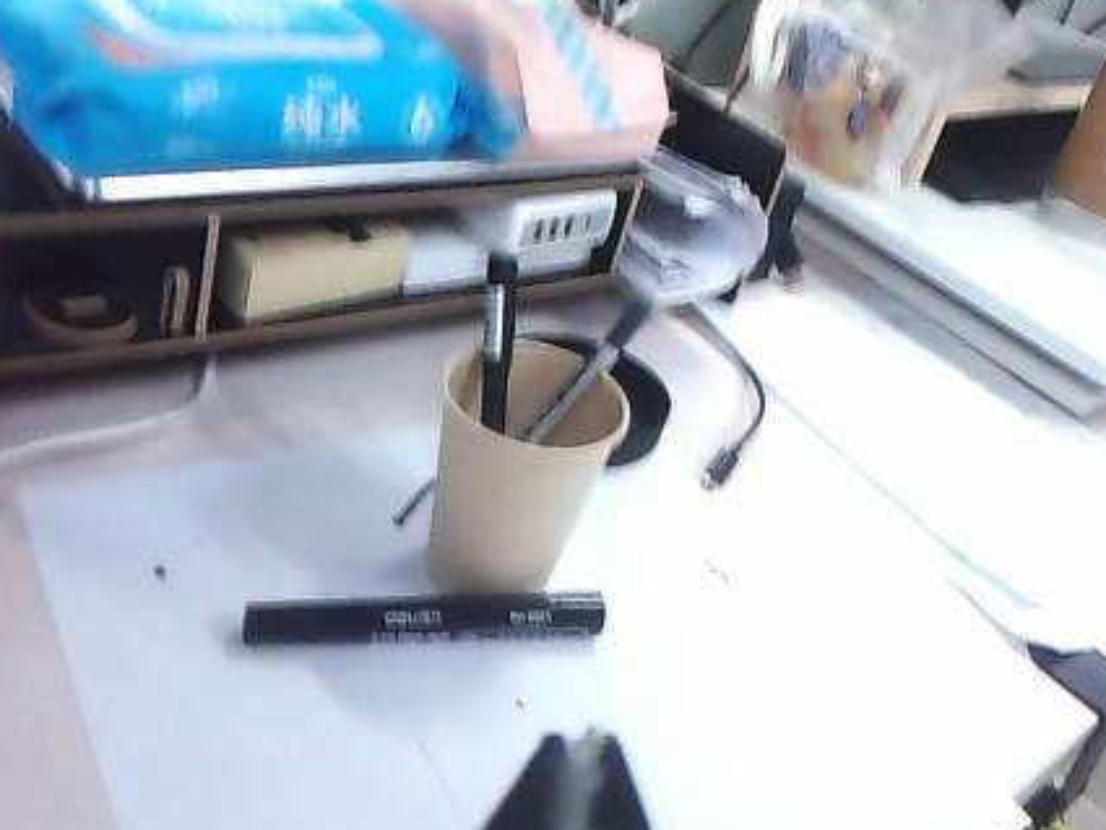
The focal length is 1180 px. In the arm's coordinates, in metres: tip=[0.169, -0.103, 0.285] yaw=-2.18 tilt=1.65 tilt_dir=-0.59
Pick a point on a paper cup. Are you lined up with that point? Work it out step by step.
Paper cup: pixel (508, 495)
Where the gripper would land if lowered vertically: below the image
Error right in the image ~ -0.014 m
Error up in the image ~ 0.303 m
Image right, in the arm's axes = (cos(yaw), sin(yaw)) = (cos(-2.18), sin(-2.18)) = (-0.572, -0.820)
Image up, in the arm's axes = (-sin(yaw), cos(yaw)) = (0.820, -0.572)
Move = error right * image right + error up * image up = -0.014 * (-0.572, -0.820) + 0.303 * (0.820, -0.572) = (0.256, -0.162) m
New position = tip + move = (0.169, -0.103) + (0.256, -0.162) = (0.425, -0.265) m
Distance to move = sqrt(0.256**2 + (-0.162)**2) = 0.303 m
Lined up (within 0.02 m)? 0.303 >= 0.02, so no
